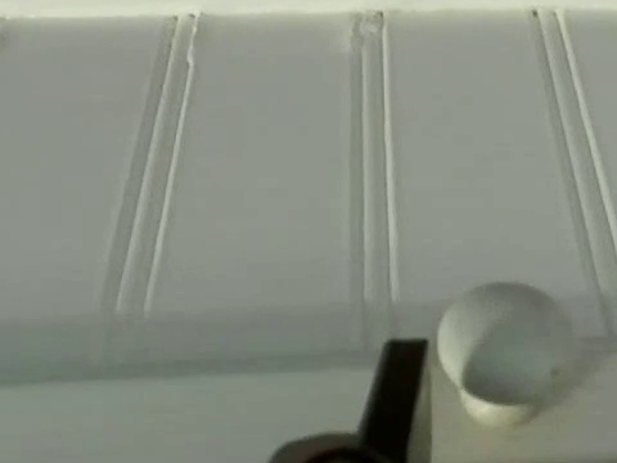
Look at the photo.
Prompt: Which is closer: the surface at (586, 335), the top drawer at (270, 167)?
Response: That would be the surface at (586, 335).

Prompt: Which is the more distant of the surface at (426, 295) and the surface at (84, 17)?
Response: It's the surface at (84, 17).

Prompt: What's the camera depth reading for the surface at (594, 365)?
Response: It's 19.4 cm away.

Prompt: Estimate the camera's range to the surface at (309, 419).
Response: The surface at (309, 419) sits about 19.5 cm away.

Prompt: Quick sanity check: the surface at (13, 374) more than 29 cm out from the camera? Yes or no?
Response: no

